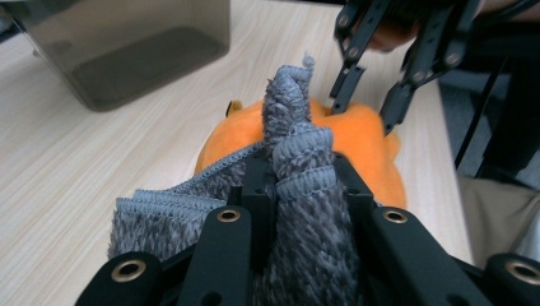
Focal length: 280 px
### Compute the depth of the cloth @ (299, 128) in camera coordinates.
3.5 in

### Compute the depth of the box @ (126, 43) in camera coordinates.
10.6 in

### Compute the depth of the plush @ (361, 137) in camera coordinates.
5.3 in

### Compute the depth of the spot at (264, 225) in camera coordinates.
3.1 in

